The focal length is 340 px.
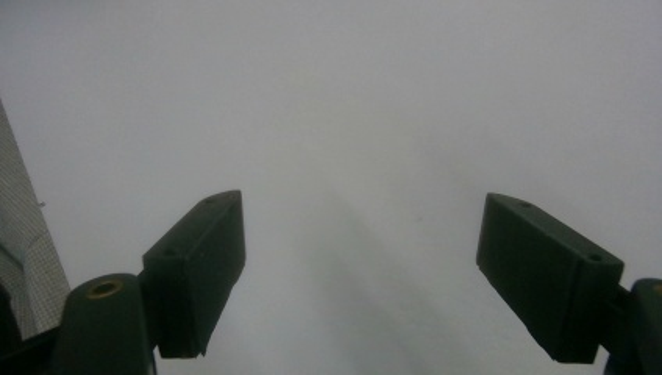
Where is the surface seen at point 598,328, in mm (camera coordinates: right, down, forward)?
(55, 29, 69)

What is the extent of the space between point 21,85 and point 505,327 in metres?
0.345

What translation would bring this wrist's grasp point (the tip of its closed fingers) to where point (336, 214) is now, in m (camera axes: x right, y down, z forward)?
(-0.005, 0.009, 0.078)

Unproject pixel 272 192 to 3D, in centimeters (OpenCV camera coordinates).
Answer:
(-3.4, 0.3, 19.8)

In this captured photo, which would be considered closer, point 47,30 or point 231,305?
point 231,305

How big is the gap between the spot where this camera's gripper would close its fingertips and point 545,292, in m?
0.057

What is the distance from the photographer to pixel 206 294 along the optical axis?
2.89 inches

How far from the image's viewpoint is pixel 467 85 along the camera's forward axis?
23.5 cm

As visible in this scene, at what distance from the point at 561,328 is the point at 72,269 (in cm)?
21.6

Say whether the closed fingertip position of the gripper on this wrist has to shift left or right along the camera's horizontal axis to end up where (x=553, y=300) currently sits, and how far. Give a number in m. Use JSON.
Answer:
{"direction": "right", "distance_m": 0.039}

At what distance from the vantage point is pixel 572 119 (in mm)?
220

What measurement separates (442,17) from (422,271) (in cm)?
20.6

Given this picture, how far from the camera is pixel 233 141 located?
0.215 m

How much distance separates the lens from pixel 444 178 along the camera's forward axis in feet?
0.657

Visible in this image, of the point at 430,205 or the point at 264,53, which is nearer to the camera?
the point at 430,205

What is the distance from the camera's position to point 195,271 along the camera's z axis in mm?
69

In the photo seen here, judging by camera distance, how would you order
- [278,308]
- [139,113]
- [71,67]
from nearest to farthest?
[278,308]
[139,113]
[71,67]

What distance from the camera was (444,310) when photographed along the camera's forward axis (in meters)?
0.166

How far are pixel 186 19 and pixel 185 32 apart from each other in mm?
15

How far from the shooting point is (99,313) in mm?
57

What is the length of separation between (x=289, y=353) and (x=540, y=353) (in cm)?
11.7

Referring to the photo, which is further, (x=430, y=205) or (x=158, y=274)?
(x=430, y=205)

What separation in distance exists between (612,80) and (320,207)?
224mm

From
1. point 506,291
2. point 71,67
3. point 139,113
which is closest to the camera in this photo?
point 506,291

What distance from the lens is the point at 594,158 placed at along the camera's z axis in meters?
0.206

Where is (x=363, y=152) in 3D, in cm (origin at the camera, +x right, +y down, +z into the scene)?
(2.0, -2.2, 21.0)

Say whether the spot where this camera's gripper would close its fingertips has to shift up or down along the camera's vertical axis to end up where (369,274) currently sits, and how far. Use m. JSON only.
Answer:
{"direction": "down", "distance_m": 0.038}
